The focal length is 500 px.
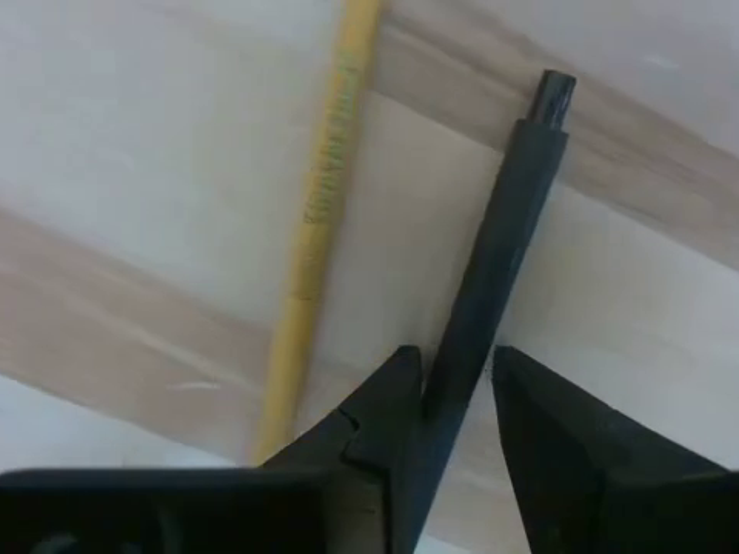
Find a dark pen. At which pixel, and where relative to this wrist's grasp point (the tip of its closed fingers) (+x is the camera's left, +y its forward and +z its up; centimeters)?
(510, 202), offset (-0.7, -1.5, 3.4)

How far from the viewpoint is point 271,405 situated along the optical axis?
111mm

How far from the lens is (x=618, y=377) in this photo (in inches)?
4.18

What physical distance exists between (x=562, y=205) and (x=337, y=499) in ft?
0.256

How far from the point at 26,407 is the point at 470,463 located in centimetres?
10.0

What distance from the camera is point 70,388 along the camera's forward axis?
0.373ft

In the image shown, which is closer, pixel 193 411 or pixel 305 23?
pixel 305 23

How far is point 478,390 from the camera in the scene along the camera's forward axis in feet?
0.357

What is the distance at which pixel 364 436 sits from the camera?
0.217 feet

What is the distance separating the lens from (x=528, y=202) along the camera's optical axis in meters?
0.093

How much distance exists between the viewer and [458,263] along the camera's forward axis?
0.100 meters

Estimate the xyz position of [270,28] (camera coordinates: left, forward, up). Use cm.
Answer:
(1.7, 8.9, 4.3)

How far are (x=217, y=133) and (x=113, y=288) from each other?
0.039 m

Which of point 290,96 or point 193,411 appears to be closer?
point 290,96

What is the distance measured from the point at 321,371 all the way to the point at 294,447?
0.146ft

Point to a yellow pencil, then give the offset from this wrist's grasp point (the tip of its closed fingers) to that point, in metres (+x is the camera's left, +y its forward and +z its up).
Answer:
(321,202), offset (0.029, -0.010, 0.034)

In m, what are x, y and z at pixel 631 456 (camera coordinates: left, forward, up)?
(-0.032, 0.058, -0.022)

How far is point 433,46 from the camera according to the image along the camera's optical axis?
8.8 cm
